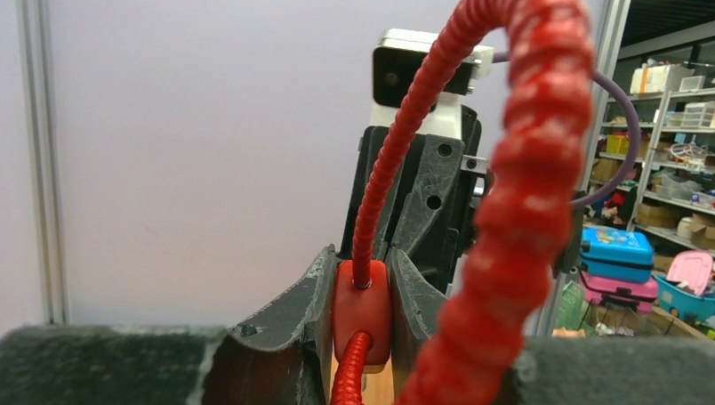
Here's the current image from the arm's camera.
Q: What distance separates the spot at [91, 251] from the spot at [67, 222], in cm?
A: approximately 7.3 centimetres
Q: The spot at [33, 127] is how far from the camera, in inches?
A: approximately 28.2 inches
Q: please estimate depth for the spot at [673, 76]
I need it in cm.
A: approximately 396.1 centimetres
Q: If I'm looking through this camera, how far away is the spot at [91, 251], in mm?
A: approximately 793 millimetres
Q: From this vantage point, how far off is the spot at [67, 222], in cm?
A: approximately 78.0 centimetres
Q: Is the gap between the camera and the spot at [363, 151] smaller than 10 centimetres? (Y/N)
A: N
